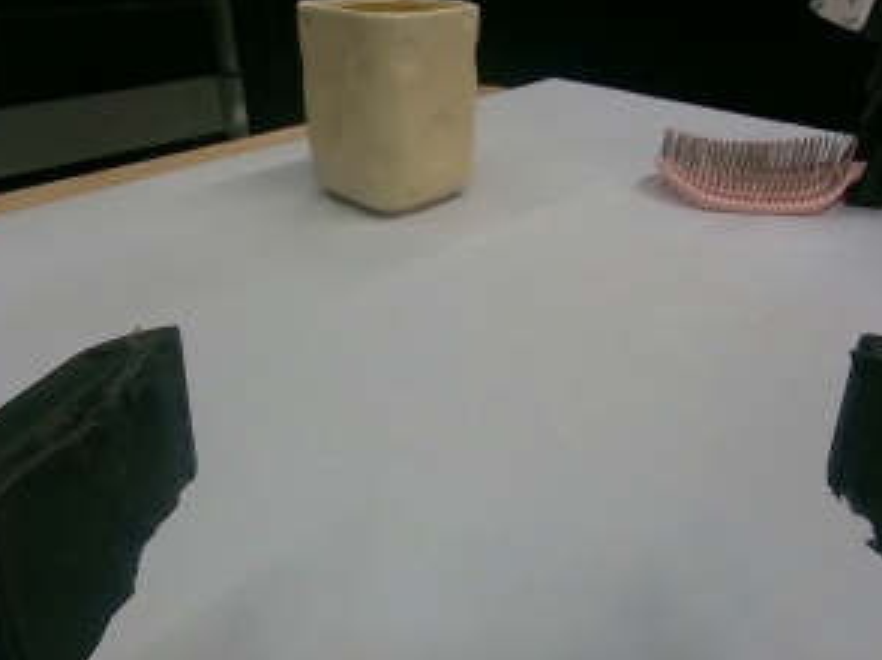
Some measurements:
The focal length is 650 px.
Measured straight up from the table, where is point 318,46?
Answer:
Its height is 9 centimetres.
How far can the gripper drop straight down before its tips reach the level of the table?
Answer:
The tips are 8 centimetres up.
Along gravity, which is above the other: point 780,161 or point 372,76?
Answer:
Point 372,76 is higher.
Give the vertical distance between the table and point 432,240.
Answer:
It's 0 centimetres up.
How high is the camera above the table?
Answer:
It's 15 centimetres up.
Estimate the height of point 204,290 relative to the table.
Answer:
Its height is 0 centimetres.
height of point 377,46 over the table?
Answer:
It's 10 centimetres up.
